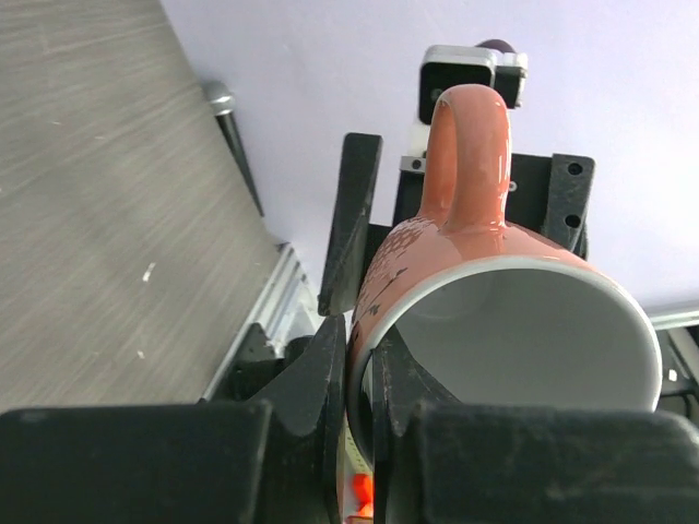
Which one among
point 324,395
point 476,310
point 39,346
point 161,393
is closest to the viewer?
point 324,395

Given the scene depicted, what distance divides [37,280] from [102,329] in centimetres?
7.4

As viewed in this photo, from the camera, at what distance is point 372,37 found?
0.66 m

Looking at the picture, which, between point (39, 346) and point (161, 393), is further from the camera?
point (161, 393)

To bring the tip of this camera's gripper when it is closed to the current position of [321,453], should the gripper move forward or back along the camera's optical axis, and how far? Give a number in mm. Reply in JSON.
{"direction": "back", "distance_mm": 78}

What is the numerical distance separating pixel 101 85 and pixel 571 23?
1.892ft

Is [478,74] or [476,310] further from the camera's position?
[478,74]

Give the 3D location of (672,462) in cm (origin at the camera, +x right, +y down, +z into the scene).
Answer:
(2.2, 1.4, 3.1)

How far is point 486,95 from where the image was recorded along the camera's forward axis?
12.3cm

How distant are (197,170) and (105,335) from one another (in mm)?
275

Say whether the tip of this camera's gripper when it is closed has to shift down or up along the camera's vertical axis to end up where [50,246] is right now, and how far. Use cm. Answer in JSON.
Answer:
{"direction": "up", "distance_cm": 3.2}

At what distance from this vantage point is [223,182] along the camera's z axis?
70.0cm

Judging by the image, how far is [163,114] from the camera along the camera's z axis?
0.60m

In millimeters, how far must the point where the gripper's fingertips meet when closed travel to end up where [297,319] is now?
696

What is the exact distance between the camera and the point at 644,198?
71.1 cm

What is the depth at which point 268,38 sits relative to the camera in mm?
683

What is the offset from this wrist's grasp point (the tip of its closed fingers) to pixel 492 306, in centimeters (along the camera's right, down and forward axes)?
(5.1, -0.2, 2.3)

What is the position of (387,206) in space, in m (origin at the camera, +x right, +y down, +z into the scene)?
(0.063, -0.092, 0.790)

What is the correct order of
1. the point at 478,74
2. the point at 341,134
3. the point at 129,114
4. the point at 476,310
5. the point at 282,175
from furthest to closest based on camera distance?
the point at 282,175
the point at 341,134
the point at 129,114
the point at 478,74
the point at 476,310

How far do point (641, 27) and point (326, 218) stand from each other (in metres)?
0.53

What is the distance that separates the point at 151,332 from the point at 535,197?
16.24 inches

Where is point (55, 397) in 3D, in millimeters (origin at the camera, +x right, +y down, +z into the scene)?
(-239, 110, 387)

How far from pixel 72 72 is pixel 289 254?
1.500 ft

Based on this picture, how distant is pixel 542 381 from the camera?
0.15 m

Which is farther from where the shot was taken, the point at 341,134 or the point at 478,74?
the point at 341,134

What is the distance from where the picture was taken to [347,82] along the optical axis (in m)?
0.70

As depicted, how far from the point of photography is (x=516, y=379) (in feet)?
0.52
